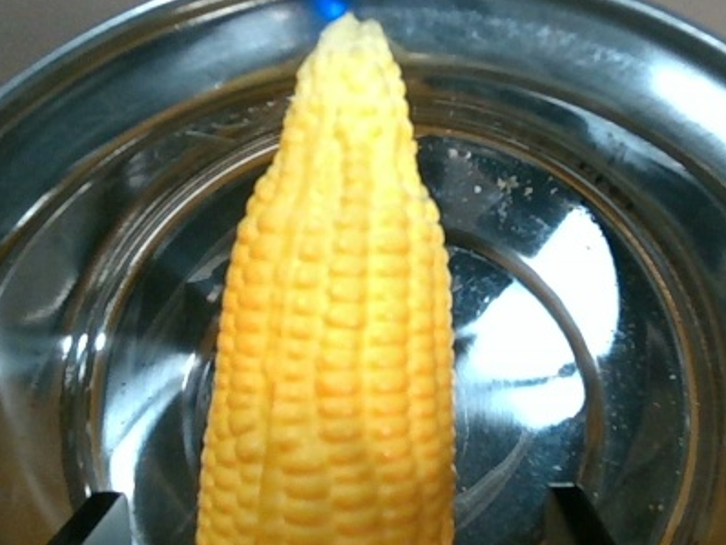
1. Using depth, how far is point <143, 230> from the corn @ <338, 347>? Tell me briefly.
About 3.2 inches apart.
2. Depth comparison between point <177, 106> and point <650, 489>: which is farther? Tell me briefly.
It's point <650, 489>.
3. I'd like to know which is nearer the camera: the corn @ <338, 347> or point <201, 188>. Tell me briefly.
The corn @ <338, 347>, I think.
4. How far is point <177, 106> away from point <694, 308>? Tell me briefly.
Around 6.0 inches, point to point.
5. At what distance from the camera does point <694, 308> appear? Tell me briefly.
It's roughly 7.9 inches from the lens.
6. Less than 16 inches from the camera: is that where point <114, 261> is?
Yes.
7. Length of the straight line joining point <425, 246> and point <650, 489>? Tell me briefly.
About 5.7 inches apart.
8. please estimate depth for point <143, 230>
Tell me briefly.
I'd estimate 7.3 inches.
